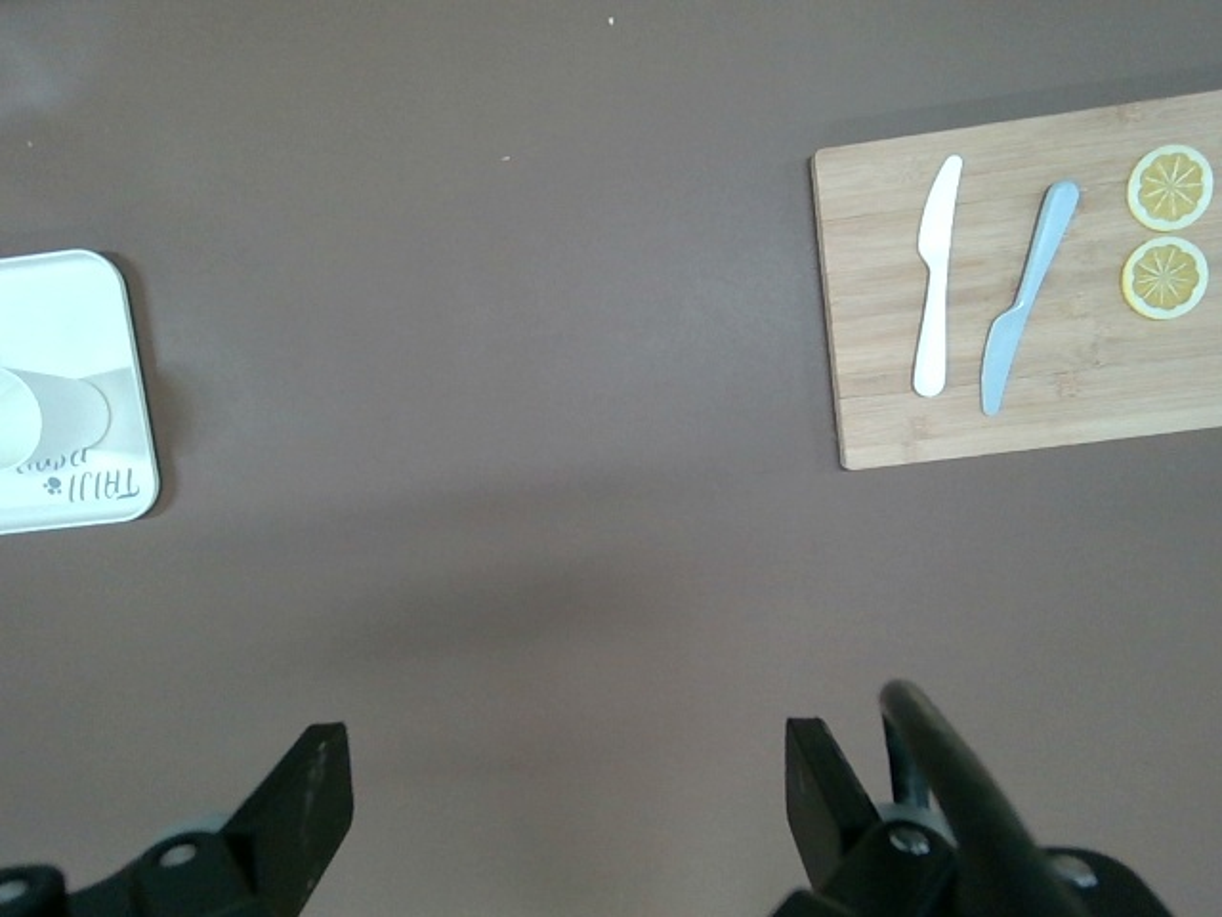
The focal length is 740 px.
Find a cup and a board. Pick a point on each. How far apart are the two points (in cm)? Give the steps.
Cup: pixel (52, 415), depth ~ 55.2 cm
Board: pixel (1100, 371), depth ~ 54.8 cm
Difference across the image ~ 78.8 cm
Depth difference = 55.2 - 54.8 = 0.4 cm
Straight-line distance = sqrt(difference across the image**2 + depth difference**2) = sqrt(78.8**2 + 0.4**2) = 78.8 cm
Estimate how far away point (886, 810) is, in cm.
11.6
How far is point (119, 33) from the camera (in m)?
0.572
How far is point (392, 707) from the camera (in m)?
0.622
